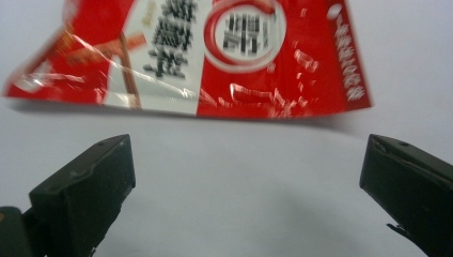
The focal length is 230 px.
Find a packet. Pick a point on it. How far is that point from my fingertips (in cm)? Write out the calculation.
Where the fingertips would meet: at (244, 141), depth ≈ 11.2 cm
Packet: at (217, 58), depth ≈ 16.9 cm
Forward = object depth - fingertip depth = 16.9 - 11.2 = 5.7 cm
Right of the fingertips ≈ -1.5 cm
Down from the fingertips ≈ -5.7 cm
Distance = sqrt(forward^2 + right^2 + down^2) = sqrt(5.7^2 + (-1.5)^2 + (-5.7)^2) = 8.2 cm
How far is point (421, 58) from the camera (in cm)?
17.5
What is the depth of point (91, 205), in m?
0.064
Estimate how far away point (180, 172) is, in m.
0.138
